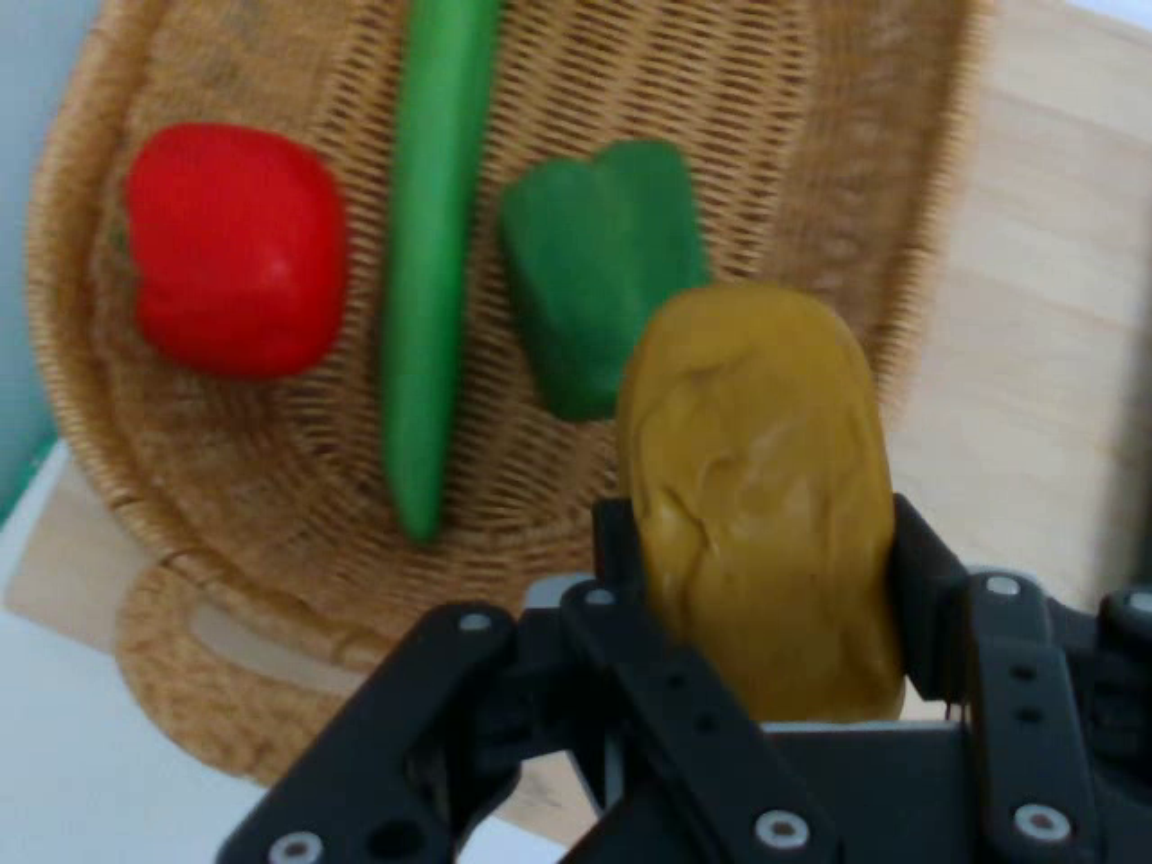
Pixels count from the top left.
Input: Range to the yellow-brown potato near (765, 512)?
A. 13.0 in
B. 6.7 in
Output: B
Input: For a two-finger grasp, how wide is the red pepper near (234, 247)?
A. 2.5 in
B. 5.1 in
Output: A
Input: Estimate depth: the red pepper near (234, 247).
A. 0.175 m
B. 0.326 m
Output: B
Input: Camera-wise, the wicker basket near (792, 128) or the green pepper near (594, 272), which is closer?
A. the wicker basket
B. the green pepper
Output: B
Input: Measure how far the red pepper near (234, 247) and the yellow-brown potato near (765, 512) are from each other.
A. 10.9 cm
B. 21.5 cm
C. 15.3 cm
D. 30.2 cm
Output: B
